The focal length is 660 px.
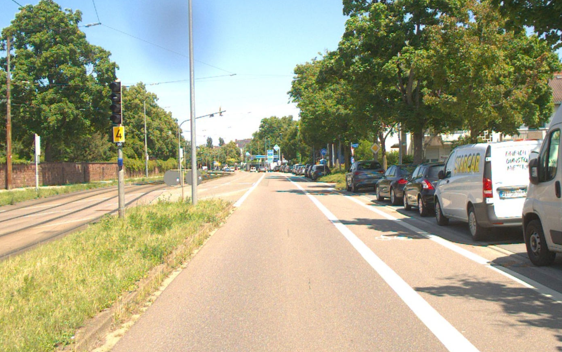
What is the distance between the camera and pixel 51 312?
19.2 feet

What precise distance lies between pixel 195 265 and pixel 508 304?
4632 mm

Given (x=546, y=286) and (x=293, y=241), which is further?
(x=293, y=241)

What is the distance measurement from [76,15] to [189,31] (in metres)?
44.2

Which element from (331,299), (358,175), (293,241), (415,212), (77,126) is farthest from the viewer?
(77,126)

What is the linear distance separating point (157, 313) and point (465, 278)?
428 centimetres

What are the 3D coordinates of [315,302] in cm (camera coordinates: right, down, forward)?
(38, 132, 719)

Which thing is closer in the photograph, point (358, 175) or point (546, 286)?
point (546, 286)

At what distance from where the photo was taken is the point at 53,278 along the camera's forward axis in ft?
25.5

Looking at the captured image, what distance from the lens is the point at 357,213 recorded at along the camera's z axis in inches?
795

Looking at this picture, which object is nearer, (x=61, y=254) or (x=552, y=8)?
(x=61, y=254)

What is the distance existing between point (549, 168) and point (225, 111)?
4751 centimetres

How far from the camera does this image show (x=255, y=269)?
9.43m

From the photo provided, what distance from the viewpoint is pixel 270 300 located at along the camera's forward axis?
285 inches

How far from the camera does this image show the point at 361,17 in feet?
103

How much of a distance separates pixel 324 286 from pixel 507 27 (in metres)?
10.2

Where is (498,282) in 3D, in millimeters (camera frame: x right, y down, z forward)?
(2802, 1299, 8420)

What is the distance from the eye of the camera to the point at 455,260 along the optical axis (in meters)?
10.4

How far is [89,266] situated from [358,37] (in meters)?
24.0

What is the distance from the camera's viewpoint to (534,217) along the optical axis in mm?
10404

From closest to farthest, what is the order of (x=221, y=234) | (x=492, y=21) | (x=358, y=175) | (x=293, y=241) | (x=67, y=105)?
(x=293, y=241), (x=221, y=234), (x=492, y=21), (x=358, y=175), (x=67, y=105)

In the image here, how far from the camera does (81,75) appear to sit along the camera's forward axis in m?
57.4

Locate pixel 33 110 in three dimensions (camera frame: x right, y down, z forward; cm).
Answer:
(-2136, -541, 5710)
